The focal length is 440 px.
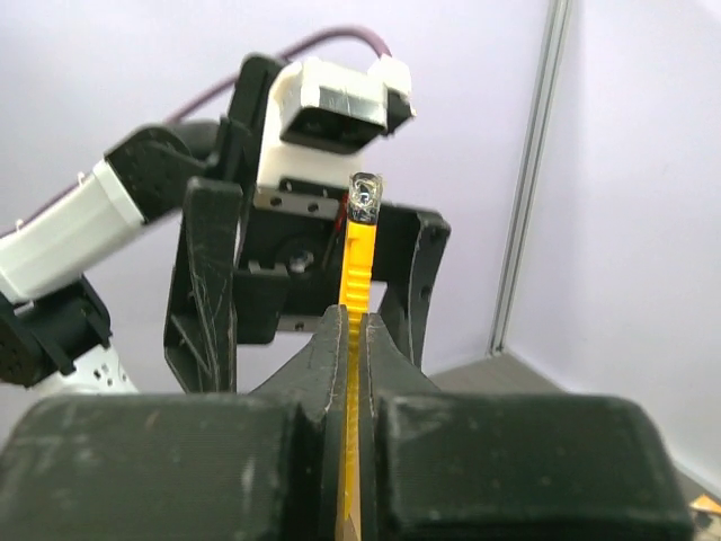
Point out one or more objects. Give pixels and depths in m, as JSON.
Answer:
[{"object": "knife", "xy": [359, 254], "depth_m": 0.144}]

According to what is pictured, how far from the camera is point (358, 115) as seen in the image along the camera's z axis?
19.0 centimetres

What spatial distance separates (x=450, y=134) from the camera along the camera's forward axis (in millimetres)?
834

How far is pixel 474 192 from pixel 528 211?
15.6cm

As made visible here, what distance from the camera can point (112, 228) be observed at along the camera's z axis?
13.13 inches

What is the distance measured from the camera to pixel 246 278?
0.231 meters

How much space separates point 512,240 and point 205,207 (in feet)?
2.995

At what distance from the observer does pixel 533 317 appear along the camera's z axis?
1.014 meters

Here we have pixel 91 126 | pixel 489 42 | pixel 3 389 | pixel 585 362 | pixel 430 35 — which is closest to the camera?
pixel 91 126

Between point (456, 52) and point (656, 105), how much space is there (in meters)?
0.345

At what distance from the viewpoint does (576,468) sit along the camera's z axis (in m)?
0.031

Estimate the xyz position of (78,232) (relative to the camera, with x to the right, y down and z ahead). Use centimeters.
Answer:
(-22.3, -2.9, 34.4)

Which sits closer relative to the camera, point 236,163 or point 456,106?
point 236,163

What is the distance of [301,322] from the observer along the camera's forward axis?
271 millimetres

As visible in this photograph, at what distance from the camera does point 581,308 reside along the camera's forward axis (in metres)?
0.898

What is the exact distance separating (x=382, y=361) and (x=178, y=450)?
70 millimetres

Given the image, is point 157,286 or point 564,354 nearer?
point 157,286

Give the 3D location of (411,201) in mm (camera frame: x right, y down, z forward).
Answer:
(95, -132, 848)
